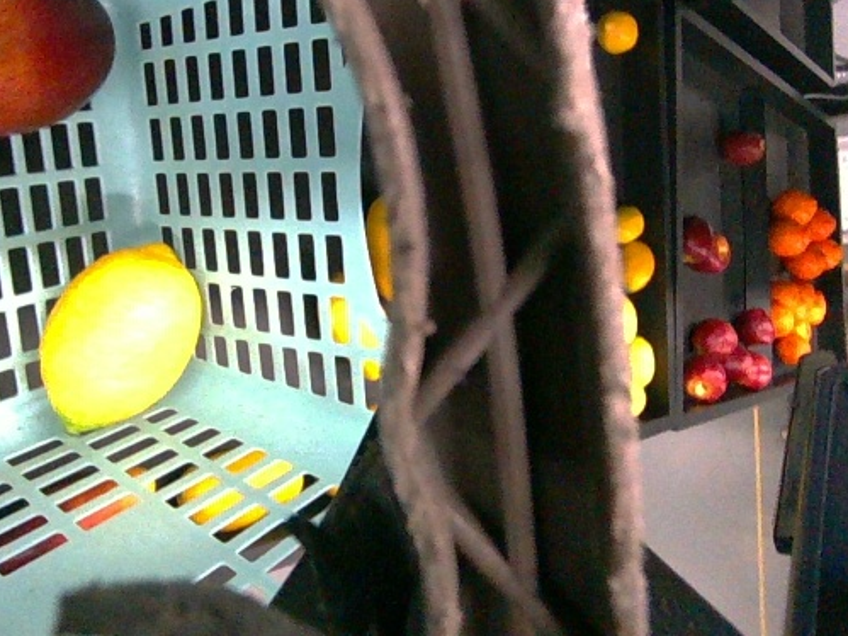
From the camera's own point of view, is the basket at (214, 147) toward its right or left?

left

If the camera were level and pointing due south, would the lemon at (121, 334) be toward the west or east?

east

